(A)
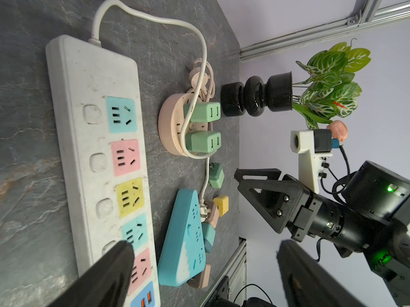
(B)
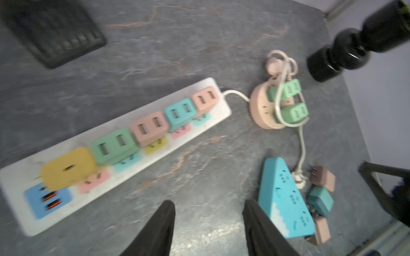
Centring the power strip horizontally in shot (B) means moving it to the right.
